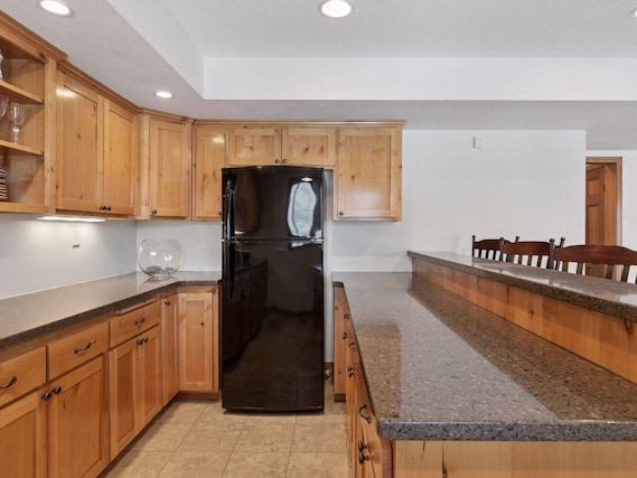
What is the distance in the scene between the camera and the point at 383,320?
4.53ft

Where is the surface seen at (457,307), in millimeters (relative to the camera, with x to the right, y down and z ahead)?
(624, 308, 1648)

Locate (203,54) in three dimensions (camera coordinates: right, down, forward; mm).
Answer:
(-757, -1212, 2385)

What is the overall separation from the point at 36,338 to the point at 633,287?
2.05 metres

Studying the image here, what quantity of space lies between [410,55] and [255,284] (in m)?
1.85

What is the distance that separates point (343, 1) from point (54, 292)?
222 cm

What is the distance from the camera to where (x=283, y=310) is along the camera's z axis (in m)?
2.48

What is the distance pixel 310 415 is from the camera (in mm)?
2499

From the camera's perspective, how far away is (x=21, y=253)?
1957mm

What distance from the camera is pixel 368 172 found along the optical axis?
2815 millimetres

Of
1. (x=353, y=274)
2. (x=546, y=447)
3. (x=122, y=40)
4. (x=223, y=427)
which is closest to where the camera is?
(x=546, y=447)

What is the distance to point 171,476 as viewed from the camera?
1884 mm

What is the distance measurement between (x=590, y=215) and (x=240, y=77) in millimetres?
4260

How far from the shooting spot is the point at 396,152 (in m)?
2.81

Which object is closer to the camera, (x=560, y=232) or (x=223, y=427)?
(x=223, y=427)

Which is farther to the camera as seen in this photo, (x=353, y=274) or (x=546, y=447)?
(x=353, y=274)

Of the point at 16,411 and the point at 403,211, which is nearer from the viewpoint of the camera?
the point at 16,411

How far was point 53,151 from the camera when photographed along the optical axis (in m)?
1.79

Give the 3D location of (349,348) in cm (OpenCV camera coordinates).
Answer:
(16, 55, 182)

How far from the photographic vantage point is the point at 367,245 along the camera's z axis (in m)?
3.19

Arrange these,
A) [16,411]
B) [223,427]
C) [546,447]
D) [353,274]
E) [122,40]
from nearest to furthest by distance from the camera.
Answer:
[546,447]
[16,411]
[122,40]
[223,427]
[353,274]

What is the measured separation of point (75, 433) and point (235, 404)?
1.10 meters

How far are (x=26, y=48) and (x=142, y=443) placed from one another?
2.17 metres
